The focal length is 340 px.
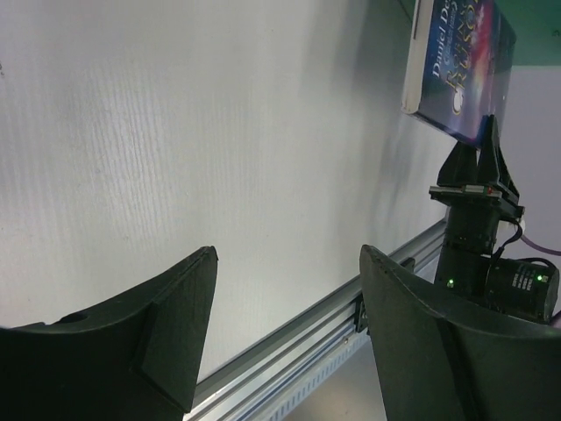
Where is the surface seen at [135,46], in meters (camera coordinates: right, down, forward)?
(-0.091, -0.101, 0.207)

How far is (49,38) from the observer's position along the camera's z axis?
0.18m

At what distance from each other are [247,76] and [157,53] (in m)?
0.08

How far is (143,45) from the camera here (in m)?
0.21

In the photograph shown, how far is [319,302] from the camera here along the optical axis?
1.527 feet

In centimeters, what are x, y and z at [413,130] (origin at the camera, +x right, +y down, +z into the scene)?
(19.8, -12.5, 52.7)

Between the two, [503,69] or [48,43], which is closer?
[48,43]

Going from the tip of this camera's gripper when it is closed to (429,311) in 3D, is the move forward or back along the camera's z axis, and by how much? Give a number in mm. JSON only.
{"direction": "back", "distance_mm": 72}

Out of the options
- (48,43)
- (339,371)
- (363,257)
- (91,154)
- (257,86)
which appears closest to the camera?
(363,257)

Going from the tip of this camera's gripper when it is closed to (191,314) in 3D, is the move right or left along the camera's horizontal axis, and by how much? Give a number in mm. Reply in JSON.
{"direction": "left", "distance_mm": 31}

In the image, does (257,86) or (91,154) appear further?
(257,86)

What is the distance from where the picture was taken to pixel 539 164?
26.37 inches

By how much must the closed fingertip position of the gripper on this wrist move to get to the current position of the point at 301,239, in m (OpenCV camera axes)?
(0.017, 0.013, 0.240)

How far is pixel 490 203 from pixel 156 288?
39.1 centimetres

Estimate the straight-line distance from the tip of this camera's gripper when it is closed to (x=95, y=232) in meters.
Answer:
0.14

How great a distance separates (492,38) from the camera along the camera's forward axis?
1.205ft

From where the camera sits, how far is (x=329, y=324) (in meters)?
0.50

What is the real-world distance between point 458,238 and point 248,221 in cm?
25.4

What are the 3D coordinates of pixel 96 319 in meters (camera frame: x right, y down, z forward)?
(-0.040, 0.023, 0.071)

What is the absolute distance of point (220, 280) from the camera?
316 millimetres

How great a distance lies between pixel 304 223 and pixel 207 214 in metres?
0.13

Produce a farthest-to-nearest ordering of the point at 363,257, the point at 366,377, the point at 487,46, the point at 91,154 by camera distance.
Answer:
the point at 366,377 → the point at 487,46 → the point at 91,154 → the point at 363,257

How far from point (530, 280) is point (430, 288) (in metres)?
0.34

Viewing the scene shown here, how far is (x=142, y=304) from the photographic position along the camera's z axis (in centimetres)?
8.3

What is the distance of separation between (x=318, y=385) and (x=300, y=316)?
0.16 metres

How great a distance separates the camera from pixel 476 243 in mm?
391

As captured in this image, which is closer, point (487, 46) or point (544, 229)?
point (487, 46)
